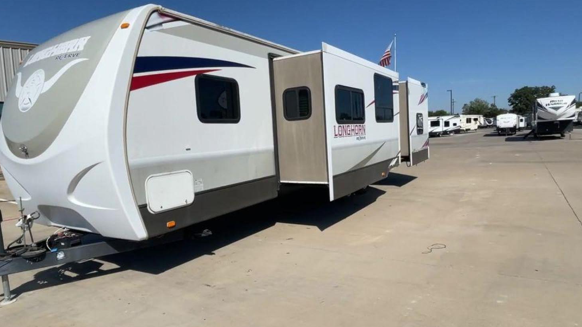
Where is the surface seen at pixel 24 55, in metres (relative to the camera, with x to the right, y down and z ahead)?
(-10.84, -4.39, 16.74)

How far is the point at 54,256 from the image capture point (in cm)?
448

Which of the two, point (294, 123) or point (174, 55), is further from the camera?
point (294, 123)

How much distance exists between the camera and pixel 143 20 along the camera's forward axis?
14.1 feet

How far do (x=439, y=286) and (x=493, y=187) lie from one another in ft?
23.3

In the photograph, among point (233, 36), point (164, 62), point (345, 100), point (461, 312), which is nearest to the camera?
point (461, 312)

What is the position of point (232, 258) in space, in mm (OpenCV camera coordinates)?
(-803, 1313, 5665)

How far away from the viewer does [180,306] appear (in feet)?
13.7

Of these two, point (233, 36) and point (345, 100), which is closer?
point (233, 36)

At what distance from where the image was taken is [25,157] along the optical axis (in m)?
4.49

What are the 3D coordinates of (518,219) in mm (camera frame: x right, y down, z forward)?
(3926, 968, 7168)

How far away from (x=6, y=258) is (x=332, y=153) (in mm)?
4297

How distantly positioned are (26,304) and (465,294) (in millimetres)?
4558

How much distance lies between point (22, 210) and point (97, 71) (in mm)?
2035

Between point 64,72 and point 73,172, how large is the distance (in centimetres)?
106

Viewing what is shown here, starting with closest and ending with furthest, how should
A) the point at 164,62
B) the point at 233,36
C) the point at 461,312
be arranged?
the point at 461,312
the point at 164,62
the point at 233,36

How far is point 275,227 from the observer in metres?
7.31

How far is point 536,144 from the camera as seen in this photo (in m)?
24.8

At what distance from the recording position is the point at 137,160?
4.20 meters

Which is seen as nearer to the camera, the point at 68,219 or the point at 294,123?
the point at 68,219

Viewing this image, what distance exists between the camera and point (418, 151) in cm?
1101

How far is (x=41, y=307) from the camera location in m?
4.23

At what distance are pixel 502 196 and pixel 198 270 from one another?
23.6 feet
